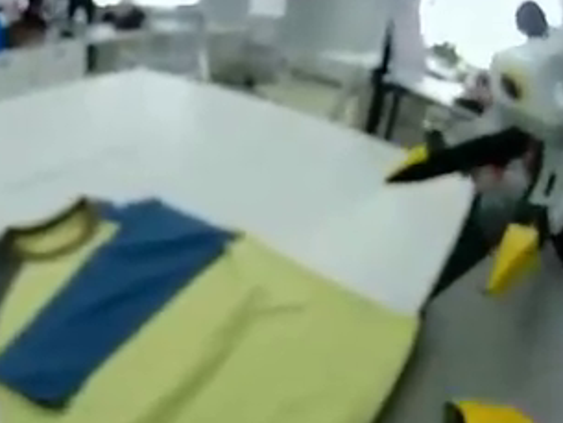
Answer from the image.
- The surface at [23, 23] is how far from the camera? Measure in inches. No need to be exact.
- Roughly 75 in.
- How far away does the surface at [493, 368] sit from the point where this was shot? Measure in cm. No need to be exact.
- Around 36 cm.
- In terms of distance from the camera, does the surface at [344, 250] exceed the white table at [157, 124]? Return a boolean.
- false
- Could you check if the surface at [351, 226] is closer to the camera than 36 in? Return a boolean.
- true
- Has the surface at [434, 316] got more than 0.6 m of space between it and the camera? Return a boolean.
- false
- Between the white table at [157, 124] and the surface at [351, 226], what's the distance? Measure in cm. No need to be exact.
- Close to 50 cm.
